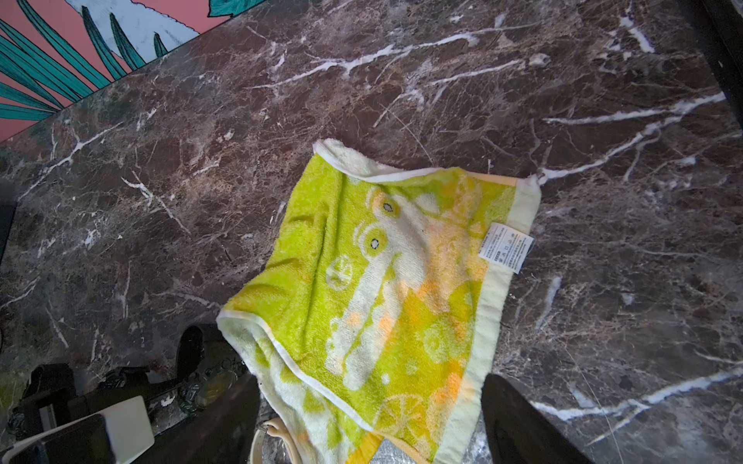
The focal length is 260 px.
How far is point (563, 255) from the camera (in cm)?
20.8
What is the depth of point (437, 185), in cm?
23.4
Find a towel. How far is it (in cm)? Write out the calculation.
Location: (382, 281)
Opposite edges: (257, 275), (497, 343)
Size in pixels = √((497 - 257)² + (343 - 275)²) = 249 px
Physical size ≈ 22.7 cm
Distance = focal length × physical size / size in pixels = 260 × 22.7 / 249 = 23.7 cm
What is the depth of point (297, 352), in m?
0.25
